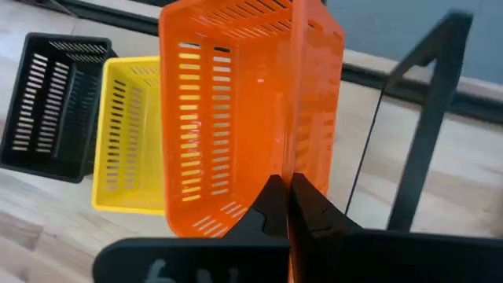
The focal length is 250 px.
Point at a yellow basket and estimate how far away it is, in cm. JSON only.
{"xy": [128, 185], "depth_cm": 29.1}
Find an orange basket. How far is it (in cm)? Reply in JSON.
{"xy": [252, 50], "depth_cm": 17.9}
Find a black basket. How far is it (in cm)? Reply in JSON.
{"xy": [49, 130], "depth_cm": 32.7}
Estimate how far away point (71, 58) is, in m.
0.332
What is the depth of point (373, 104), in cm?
27.1
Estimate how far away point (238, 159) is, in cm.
19.7
